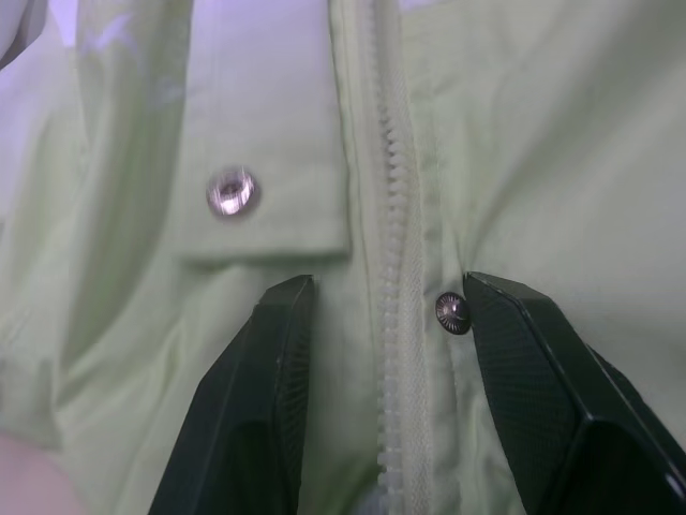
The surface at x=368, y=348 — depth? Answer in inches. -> 3.7 inches.
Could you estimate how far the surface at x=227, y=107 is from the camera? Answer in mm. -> 112 millimeters.
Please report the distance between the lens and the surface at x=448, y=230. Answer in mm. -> 100 millimeters.
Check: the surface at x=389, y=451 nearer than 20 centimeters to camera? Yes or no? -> Yes.
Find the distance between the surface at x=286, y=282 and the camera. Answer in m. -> 0.095 meters.
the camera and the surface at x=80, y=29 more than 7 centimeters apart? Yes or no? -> Yes.
